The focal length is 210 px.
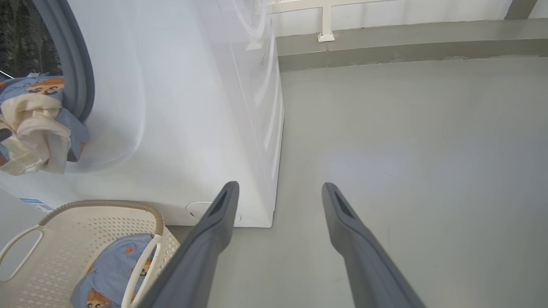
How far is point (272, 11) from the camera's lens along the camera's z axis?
0.804 m

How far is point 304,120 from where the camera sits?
686 mm

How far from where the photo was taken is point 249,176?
29.5 cm

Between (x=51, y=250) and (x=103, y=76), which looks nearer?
(x=103, y=76)

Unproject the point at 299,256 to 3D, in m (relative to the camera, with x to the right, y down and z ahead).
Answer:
(0.048, 0.199, 0.404)

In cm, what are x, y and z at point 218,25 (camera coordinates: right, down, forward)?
(-5.0, -11.5, 18.7)

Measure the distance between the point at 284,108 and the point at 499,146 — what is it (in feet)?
1.970

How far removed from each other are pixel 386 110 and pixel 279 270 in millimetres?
572

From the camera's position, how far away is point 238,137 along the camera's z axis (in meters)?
0.243

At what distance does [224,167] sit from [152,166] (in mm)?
106

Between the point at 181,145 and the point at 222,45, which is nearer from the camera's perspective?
the point at 222,45

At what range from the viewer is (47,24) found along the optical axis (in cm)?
17.5

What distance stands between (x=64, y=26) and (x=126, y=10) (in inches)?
3.31

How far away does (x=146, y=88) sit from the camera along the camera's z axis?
200 mm

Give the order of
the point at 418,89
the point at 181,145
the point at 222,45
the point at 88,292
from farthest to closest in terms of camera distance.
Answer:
the point at 418,89 → the point at 88,292 → the point at 181,145 → the point at 222,45

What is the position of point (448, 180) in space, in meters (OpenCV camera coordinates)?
(0.394, 0.061, 0.467)

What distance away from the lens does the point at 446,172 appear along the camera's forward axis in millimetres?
483

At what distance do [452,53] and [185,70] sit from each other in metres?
1.046

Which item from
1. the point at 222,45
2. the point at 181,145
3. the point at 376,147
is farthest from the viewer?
the point at 376,147

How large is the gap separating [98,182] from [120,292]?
0.207 meters

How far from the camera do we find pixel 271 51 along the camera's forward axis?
47.5 centimetres

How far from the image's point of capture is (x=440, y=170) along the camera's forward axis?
487 millimetres

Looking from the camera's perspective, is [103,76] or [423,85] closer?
[103,76]
